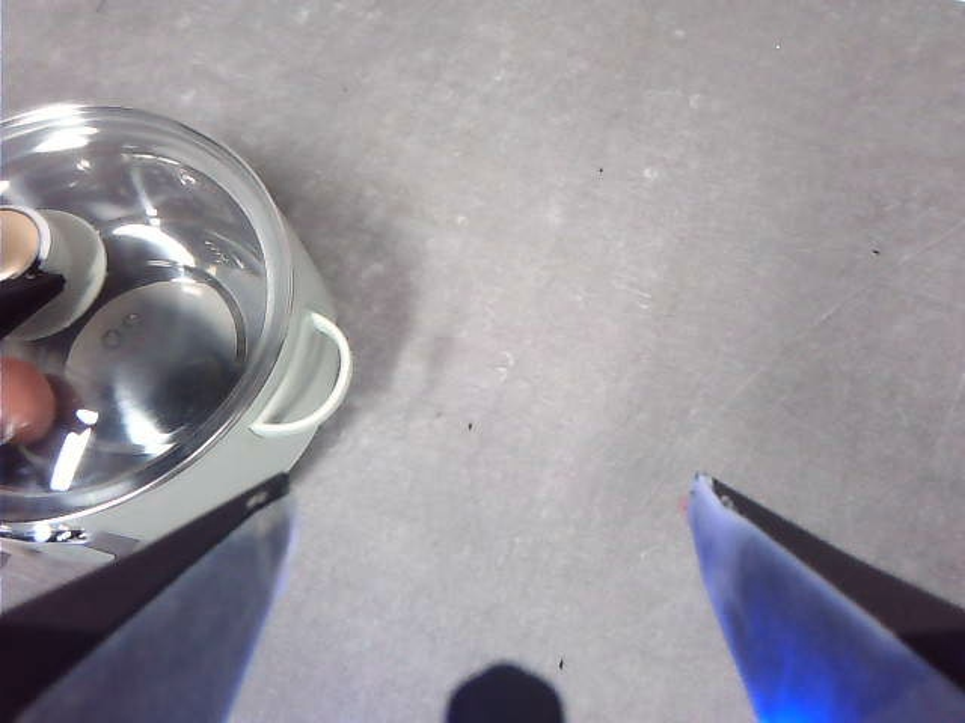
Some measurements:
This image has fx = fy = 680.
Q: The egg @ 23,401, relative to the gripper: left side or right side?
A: Left.
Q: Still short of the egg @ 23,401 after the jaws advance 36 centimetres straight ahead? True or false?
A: False.
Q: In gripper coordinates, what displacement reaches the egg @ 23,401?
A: 27.3 centimetres left, then 9.4 centimetres down, then 24.6 centimetres forward.
